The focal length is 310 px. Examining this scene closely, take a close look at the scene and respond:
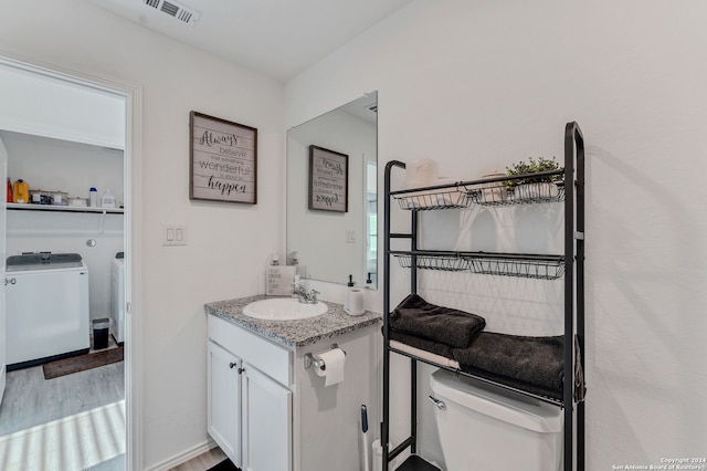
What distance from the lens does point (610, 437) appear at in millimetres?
971

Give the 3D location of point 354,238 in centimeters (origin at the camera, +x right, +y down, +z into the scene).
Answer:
(0, 2, 177)

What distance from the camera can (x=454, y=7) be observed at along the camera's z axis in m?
1.33

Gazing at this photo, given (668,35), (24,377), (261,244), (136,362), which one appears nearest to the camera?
(668,35)

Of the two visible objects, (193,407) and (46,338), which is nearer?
(193,407)

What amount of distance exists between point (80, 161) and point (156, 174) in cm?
295

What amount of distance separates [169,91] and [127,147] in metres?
0.41

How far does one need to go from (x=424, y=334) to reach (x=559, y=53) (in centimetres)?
107

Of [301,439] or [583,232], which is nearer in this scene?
[583,232]

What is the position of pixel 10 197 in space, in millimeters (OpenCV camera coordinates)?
(-3431, -381, 3117)

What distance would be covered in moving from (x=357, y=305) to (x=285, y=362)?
45 centimetres

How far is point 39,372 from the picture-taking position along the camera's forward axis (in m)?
2.89

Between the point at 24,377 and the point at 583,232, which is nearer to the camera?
the point at 583,232

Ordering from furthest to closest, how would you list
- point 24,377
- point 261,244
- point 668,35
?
point 24,377 → point 261,244 → point 668,35

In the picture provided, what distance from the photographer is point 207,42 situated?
179 centimetres

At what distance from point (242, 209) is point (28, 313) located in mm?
2711

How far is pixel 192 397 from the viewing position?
6.00ft

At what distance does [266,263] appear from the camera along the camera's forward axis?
217 cm

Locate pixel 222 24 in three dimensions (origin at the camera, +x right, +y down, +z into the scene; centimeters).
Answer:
(-69, -111, 164)

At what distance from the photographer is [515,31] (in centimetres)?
117

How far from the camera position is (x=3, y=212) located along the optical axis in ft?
7.76

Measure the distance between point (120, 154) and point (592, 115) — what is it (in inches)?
187

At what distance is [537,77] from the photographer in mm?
1116
